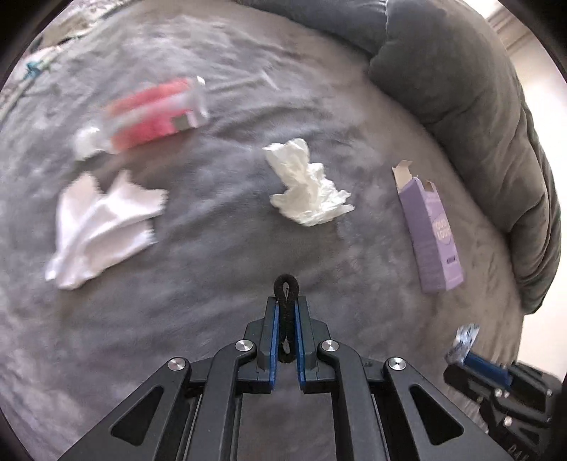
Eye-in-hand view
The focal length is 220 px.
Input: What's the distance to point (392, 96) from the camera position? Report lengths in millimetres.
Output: ~250 mm
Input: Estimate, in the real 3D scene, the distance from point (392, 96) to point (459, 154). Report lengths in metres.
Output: ~0.139 m
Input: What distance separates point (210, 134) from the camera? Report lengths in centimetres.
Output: ~15.2 cm
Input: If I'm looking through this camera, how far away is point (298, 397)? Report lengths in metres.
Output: ~0.129 m
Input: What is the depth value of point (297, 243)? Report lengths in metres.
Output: ~0.154 m
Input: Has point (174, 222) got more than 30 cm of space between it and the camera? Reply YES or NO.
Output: NO
